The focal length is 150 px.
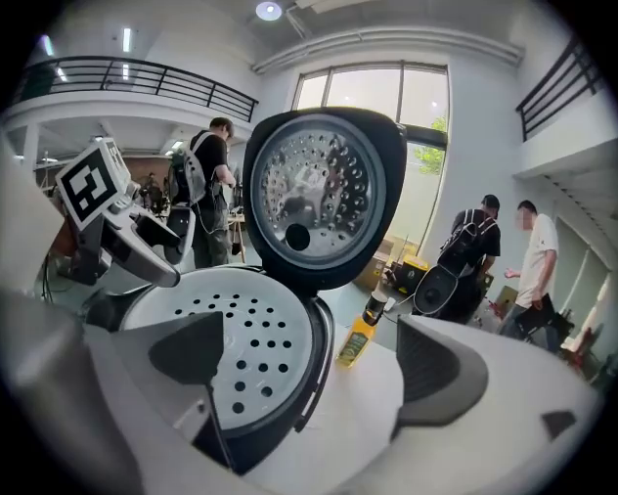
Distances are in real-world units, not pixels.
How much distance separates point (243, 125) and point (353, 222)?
188.65 inches

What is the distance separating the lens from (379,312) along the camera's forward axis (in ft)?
0.808

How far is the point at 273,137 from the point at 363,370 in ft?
1.723

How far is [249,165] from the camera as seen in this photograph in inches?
9.37

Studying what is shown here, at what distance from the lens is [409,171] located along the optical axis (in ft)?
6.961

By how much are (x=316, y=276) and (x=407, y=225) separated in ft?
9.041

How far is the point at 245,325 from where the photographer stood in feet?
0.657

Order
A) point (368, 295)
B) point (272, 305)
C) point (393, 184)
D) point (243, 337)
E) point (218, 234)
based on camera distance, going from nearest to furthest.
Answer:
1. point (393, 184)
2. point (243, 337)
3. point (272, 305)
4. point (218, 234)
5. point (368, 295)

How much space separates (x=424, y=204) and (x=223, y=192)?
2.889 metres

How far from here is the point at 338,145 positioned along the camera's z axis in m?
0.162

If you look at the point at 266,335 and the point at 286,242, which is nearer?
the point at 266,335

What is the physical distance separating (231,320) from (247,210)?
197 mm

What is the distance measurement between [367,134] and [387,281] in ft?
8.315

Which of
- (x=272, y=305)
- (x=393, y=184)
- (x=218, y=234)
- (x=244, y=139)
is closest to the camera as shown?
(x=393, y=184)

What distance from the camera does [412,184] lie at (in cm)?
214.4

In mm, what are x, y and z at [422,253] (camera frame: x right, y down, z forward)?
(1845, 108, 2037)

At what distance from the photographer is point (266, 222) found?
0.268 meters

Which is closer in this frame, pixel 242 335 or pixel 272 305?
pixel 242 335

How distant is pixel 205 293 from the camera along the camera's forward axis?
8.62 inches

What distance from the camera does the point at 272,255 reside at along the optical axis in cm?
26.8

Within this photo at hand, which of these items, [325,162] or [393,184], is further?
[325,162]

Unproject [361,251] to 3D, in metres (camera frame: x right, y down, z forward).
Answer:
(0.068, 0.006, 0.184)

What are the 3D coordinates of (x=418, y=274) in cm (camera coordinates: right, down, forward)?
(156.8, 39.2, 182.2)
